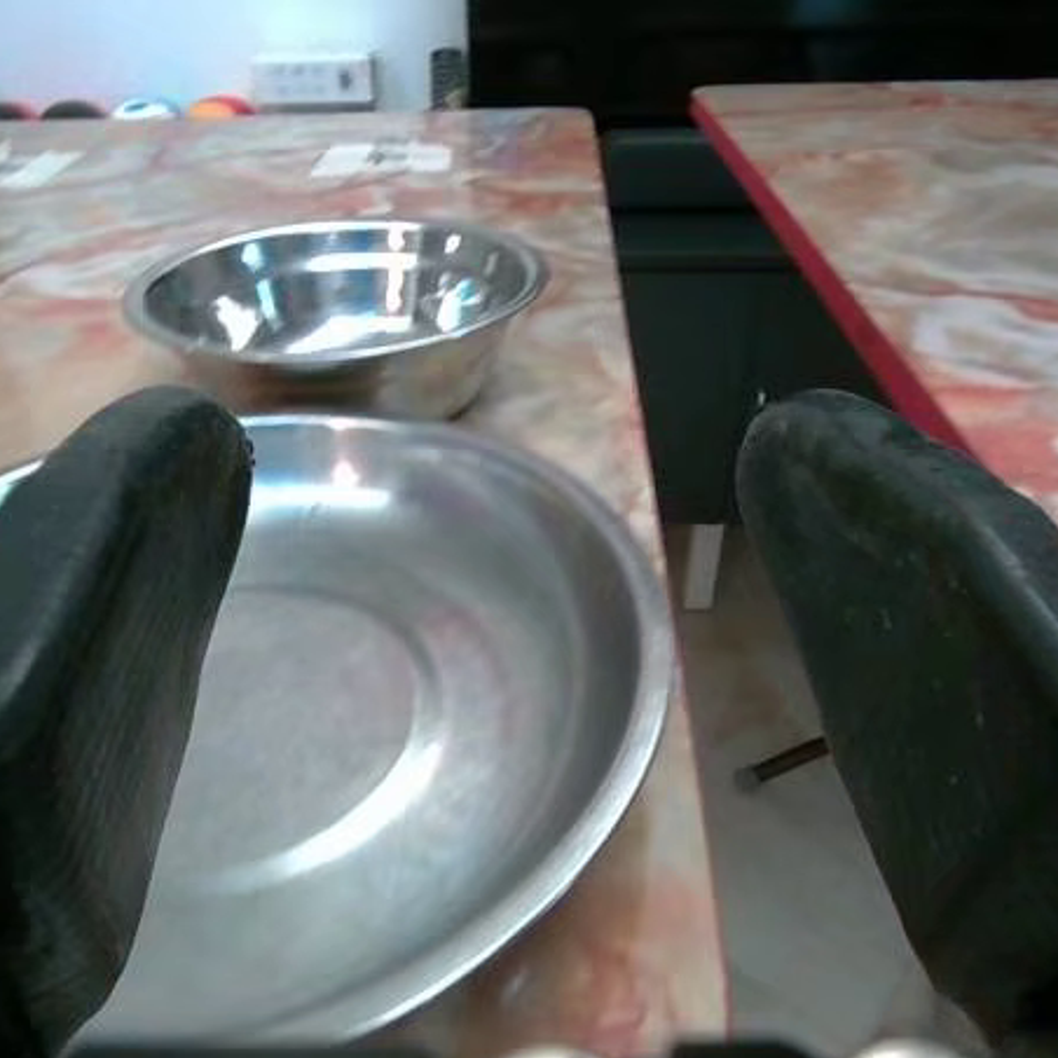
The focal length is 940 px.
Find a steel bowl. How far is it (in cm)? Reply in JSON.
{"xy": [356, 317], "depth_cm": 37.4}
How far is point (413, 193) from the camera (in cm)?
62.2
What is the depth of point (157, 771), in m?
0.076
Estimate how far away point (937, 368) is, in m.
0.343
